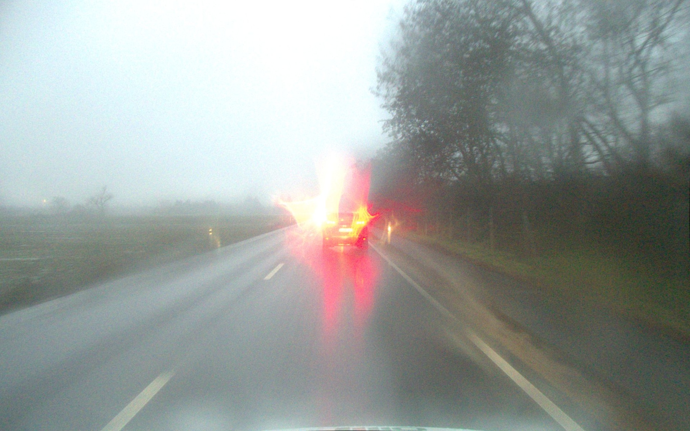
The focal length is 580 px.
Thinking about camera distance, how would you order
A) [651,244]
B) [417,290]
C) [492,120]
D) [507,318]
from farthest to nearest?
[492,120]
[651,244]
[417,290]
[507,318]

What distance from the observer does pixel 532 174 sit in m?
25.4

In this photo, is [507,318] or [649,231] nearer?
[507,318]

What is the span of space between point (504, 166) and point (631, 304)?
64.0 feet

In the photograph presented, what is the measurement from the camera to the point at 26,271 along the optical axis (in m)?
27.4

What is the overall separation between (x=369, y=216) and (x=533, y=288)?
8.22 m

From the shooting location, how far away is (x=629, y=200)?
1525 cm

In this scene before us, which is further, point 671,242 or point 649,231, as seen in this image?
point 649,231

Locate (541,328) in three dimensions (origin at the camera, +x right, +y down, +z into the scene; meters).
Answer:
(2.86, 1.67, 8.69)

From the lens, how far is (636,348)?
7.64m

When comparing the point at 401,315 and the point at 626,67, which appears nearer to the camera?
the point at 401,315

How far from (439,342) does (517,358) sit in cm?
92

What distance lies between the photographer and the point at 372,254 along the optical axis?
21108mm

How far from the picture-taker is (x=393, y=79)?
21.8 meters

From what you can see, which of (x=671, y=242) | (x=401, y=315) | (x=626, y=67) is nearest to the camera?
(x=401, y=315)

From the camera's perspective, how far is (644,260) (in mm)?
14740

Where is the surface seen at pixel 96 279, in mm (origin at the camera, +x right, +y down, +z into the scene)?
(-6555, 1647, 14932)

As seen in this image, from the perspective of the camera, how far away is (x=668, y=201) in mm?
13508

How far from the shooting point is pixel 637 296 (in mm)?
12085

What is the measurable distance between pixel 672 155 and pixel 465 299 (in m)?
5.14

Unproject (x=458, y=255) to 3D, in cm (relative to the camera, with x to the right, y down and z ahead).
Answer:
(438, 170, 2354)

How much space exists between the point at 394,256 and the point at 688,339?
13.4 m

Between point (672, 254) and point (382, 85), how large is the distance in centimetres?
1229
